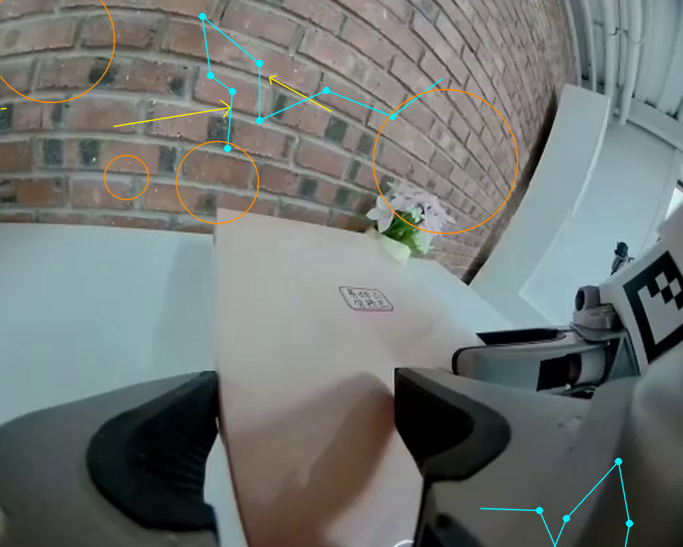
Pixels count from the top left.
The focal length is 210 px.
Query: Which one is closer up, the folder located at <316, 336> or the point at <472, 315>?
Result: folder located at <316, 336>
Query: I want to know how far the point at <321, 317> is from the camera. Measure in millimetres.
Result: 125
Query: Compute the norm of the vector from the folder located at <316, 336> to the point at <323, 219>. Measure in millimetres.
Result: 366
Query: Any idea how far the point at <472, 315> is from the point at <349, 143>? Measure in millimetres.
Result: 490
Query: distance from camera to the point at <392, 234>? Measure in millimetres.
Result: 426
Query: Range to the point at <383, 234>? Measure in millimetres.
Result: 437
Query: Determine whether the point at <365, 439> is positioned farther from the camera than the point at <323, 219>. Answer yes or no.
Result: no
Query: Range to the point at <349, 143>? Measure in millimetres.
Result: 372
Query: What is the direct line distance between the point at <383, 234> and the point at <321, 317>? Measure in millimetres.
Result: 344
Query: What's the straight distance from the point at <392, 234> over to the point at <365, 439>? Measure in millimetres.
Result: 384
